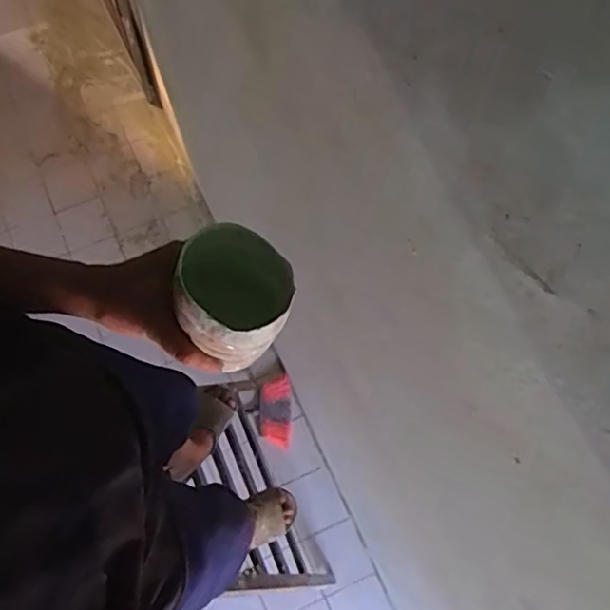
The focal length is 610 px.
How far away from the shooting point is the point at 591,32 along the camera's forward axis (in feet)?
1.224

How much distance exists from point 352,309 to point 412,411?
8.63 inches

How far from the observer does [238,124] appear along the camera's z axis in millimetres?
1505

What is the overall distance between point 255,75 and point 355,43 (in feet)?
1.818

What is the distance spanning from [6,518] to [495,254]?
0.464 meters

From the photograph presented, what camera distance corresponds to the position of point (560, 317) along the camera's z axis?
1.751ft

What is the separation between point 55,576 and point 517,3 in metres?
0.462

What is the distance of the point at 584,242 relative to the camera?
1.479ft

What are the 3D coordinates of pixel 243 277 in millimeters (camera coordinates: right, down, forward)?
(-50, -22, 498)

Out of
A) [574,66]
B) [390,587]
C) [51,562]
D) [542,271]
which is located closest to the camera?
[51,562]

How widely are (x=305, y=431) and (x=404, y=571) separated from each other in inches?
24.72

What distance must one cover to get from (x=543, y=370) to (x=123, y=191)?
8.290ft

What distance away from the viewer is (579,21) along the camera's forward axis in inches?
14.95

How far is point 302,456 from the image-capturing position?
2419 millimetres

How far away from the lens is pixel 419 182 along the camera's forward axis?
0.686 meters

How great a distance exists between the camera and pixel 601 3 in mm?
360

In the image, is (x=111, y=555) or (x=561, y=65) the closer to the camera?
(x=561, y=65)

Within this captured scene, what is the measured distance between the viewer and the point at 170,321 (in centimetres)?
50.4

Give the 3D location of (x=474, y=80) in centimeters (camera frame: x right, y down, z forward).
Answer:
(13.9, -18.3, 51.0)

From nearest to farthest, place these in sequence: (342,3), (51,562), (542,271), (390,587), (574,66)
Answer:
1. (51,562)
2. (574,66)
3. (542,271)
4. (342,3)
5. (390,587)

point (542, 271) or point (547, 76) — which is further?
point (542, 271)

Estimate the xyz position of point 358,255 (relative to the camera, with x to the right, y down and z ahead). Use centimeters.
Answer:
(8.9, -8.3, 102.7)

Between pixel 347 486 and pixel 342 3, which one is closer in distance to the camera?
pixel 342 3
